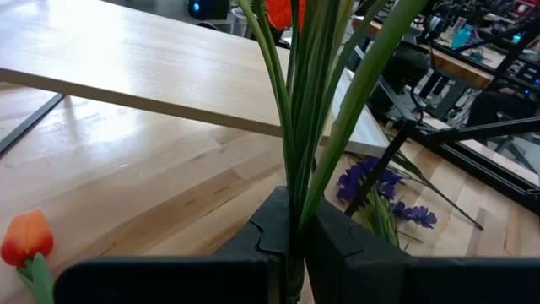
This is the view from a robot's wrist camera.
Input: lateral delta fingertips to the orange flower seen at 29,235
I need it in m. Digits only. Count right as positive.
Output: -0.213
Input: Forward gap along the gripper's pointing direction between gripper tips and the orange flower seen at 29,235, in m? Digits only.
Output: 0.091
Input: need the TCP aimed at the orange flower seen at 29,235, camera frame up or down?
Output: down
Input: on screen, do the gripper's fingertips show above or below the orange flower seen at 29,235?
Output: above
